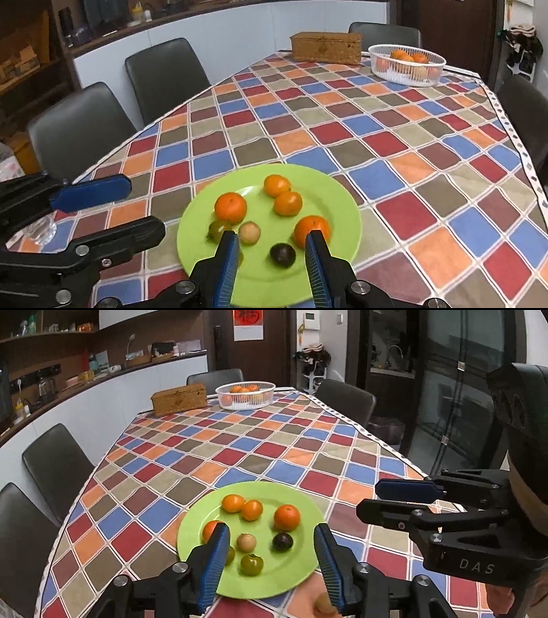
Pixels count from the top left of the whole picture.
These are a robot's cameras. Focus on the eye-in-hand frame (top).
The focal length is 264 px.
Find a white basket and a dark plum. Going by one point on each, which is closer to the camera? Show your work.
White basket: pixel (407, 64), depth ≈ 60.7 cm
Dark plum: pixel (283, 255), depth ≈ 25.8 cm
Compare the depths: 25.8 < 60.7
Closer: dark plum
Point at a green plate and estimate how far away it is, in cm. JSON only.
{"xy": [337, 197], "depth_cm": 32.4}
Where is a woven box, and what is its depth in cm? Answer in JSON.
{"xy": [327, 47], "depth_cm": 84.5}
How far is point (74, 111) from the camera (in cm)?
71.4
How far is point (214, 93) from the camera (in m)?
0.735
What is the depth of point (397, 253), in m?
0.264
